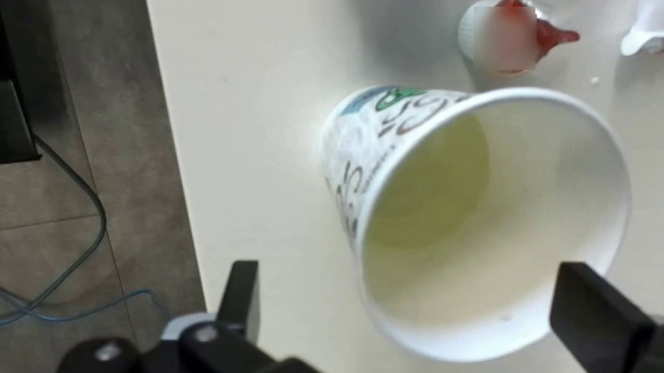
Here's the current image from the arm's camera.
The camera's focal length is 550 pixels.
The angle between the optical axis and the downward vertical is 23 degrees.
